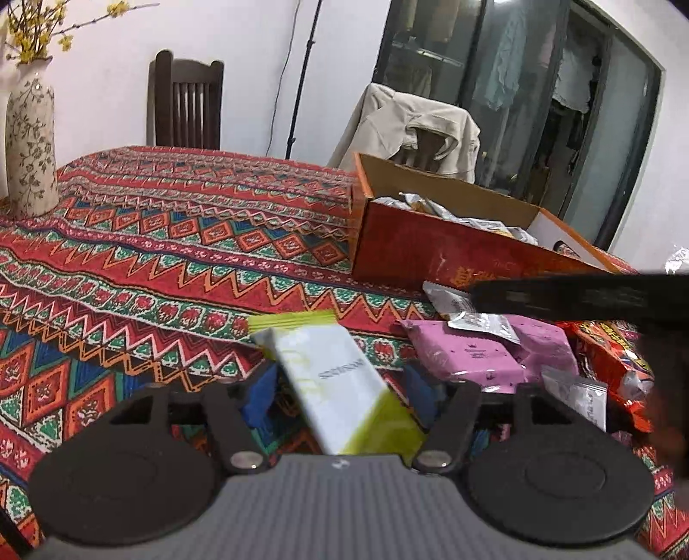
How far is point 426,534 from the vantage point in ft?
0.13

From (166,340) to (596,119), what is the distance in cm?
267.9

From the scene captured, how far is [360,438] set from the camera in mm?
116

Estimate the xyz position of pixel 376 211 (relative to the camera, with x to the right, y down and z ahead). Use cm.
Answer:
(2.4, -5.6, 22.9)

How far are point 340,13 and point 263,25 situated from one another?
52.6 centimetres

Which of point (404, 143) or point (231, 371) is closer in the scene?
point (231, 371)

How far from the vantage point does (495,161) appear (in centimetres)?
220.4

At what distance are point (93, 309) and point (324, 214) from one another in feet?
0.89

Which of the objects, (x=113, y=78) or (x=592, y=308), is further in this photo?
(x=113, y=78)

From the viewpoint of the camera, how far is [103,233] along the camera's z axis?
0.24 meters

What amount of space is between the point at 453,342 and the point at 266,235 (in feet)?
0.65

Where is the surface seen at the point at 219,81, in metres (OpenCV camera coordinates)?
(-0.397, -0.665, 0.830)

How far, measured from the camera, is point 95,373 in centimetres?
13.1

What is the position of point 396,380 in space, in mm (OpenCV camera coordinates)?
(31, 54, 181)

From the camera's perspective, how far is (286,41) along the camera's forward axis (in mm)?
1224

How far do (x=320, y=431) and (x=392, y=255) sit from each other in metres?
0.16

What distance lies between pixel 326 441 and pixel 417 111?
122.8 centimetres

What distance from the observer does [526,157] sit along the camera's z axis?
1787 mm

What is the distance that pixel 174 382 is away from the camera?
145 millimetres

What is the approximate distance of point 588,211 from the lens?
1.96m

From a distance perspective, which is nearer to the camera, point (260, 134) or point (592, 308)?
point (592, 308)

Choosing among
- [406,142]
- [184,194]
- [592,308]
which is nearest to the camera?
[592,308]

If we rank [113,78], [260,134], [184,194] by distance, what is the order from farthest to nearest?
[260,134] → [113,78] → [184,194]
